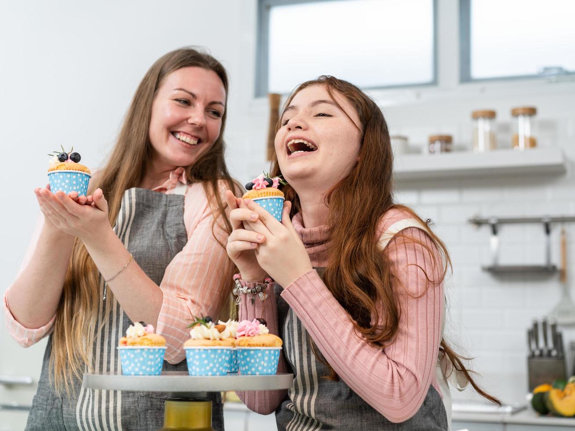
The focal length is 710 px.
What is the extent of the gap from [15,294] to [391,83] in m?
3.21

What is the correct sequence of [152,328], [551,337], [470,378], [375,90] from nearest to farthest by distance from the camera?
1. [152,328]
2. [470,378]
3. [551,337]
4. [375,90]

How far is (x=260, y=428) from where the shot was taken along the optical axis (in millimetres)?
3401

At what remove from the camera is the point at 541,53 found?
13.7 feet

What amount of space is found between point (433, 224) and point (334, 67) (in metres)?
3.02

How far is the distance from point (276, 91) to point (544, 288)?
2.09 metres

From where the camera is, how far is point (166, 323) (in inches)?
63.1

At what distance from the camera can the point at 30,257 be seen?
1804mm

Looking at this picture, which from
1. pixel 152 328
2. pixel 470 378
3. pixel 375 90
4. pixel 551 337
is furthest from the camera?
pixel 375 90

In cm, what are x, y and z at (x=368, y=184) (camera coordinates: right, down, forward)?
(19, -7, 167)

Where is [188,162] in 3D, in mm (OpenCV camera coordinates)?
(-282, -149, 2017)

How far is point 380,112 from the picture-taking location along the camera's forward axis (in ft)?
5.78

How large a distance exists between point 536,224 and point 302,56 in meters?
1.85

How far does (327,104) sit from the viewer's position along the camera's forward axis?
1.71 metres

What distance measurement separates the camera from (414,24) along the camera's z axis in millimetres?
4449

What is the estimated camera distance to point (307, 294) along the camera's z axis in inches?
55.3

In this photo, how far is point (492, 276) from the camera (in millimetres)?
3956

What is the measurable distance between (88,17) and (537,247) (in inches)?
131

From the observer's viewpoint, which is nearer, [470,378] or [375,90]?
[470,378]

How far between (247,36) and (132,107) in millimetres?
2759

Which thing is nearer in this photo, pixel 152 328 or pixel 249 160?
pixel 152 328

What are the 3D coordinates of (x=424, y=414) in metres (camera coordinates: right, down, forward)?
(0.29, 0.42, 1.48)
